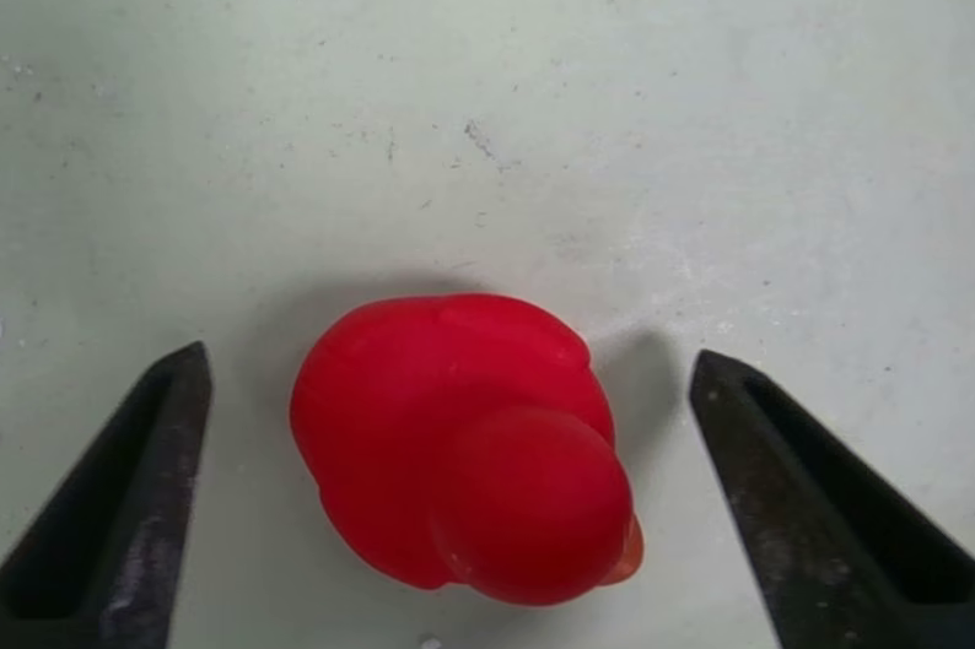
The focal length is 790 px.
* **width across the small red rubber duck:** 4.4cm
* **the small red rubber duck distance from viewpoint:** 11.0cm
